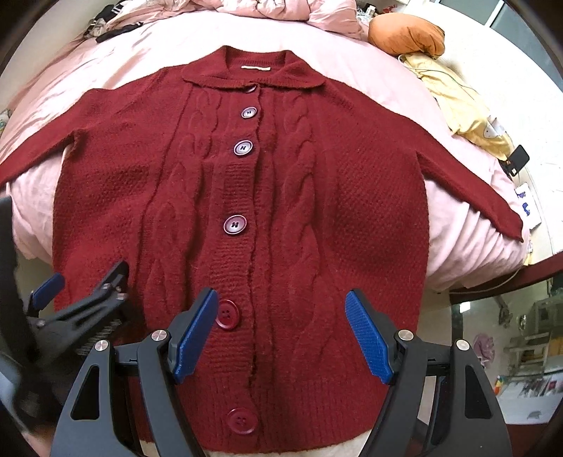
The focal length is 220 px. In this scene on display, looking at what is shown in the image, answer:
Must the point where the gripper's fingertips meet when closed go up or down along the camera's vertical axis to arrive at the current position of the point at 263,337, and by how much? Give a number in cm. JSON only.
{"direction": "down", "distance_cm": 3.7}

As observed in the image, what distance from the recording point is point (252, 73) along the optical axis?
31.8 centimetres

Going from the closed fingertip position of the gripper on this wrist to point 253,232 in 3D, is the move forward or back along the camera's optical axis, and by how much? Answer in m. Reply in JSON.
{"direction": "forward", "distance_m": 0.058}

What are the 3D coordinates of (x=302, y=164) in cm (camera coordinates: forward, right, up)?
(23.1, 2.5, 7.9)

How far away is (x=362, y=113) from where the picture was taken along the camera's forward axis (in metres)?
0.308

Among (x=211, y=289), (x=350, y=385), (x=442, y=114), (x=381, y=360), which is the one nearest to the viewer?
(x=381, y=360)

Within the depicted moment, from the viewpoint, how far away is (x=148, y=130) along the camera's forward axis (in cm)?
22.6

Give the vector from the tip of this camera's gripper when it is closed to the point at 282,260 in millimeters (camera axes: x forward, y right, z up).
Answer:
(57, 1, 15)

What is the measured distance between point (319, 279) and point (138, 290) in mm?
152

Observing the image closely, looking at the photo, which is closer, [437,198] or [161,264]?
[161,264]

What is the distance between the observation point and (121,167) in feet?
0.630

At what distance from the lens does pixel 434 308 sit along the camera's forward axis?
0.736 m

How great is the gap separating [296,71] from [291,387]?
0.458 metres

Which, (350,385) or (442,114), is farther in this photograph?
(442,114)

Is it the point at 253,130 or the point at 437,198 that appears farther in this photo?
the point at 437,198

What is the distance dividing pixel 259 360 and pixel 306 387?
4.3 cm

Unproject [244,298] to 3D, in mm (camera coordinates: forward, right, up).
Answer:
(154, -26, -47)

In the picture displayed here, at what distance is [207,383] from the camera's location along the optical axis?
4.82 inches

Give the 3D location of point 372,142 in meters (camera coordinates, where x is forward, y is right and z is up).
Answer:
(0.281, 0.137, 0.139)

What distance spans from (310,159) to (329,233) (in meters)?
0.089

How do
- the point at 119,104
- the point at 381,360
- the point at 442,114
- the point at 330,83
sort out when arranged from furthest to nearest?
the point at 442,114, the point at 330,83, the point at 119,104, the point at 381,360

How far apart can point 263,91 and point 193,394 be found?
15.16 inches

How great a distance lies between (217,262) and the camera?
0.166 meters

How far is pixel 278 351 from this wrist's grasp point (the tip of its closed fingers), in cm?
5.1

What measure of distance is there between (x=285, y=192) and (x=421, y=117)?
1.521ft

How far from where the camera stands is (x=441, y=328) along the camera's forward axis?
2.320ft

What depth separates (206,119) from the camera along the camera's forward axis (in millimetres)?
253
